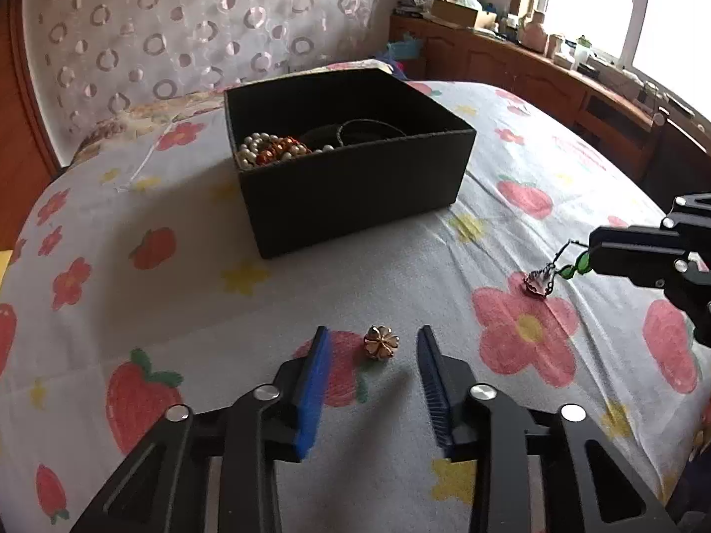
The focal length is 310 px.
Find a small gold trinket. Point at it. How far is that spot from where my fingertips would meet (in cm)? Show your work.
Where the fingertips would meet: at (374, 338), depth ≈ 13.1 cm
Small gold trinket: at (382, 342), depth ≈ 12.5 cm
Ahead = object depth − fingertip depth = 12.5 − 13.1 = -0.6 cm
Right of the fingertips ≈ 0.3 cm
Down from the fingertips ≈ 0.1 cm
Straight-line distance = √(ahead² + right² + down²) = √((-0.6)² + 0.3² + 0.1²) = 0.7 cm
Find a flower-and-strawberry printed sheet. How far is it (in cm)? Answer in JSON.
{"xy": [139, 300], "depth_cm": 13.0}
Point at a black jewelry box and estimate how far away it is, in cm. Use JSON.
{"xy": [310, 199], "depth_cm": 13.8}
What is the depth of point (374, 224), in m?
0.173
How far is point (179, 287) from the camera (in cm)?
13.9
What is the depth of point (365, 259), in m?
0.161
